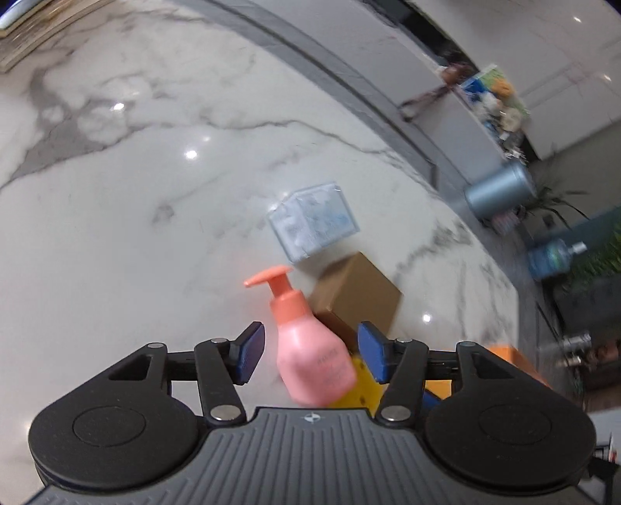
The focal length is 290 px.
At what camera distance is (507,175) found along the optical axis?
50.06 inches

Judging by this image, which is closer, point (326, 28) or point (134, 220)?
point (134, 220)

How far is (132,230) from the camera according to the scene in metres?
0.177

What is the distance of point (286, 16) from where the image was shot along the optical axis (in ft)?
3.570

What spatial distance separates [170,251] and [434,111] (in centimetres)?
157.5

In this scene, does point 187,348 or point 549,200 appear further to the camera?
point 549,200

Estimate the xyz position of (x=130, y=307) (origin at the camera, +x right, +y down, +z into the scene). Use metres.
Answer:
(-0.119, 0.032, 0.163)

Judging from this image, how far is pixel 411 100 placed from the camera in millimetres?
1313

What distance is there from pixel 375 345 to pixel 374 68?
1.541m

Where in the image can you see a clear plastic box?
(314, 222)

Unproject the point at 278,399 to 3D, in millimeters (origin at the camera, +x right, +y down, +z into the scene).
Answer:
(-25, 105, 199)

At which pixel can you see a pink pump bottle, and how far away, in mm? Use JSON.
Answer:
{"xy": [314, 357], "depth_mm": 181}

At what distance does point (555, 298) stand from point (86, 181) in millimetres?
3146

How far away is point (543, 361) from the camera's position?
1751mm

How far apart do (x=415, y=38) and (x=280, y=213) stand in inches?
65.96

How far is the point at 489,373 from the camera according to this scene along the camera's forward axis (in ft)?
0.248

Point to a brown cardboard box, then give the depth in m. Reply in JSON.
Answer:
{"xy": [361, 295], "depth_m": 0.212}

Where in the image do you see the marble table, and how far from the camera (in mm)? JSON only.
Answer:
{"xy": [136, 233], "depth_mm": 178}

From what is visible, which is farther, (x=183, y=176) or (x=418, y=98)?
(x=418, y=98)

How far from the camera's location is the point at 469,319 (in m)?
0.378

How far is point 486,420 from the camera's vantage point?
50mm
